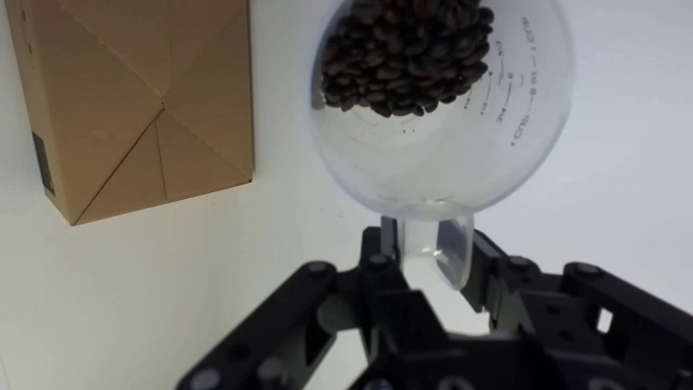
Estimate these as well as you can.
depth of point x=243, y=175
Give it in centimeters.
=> I'd estimate 134.8 cm.
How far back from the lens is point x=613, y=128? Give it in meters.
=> It's roughly 0.616 m from the lens.
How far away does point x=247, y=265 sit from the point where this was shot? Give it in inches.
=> The depth is 61.3 in.
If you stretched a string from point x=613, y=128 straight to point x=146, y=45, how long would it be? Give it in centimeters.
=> About 102.2 cm.
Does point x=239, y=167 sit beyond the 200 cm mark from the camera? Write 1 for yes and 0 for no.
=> 0
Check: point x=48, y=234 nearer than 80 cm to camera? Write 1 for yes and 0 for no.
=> 0
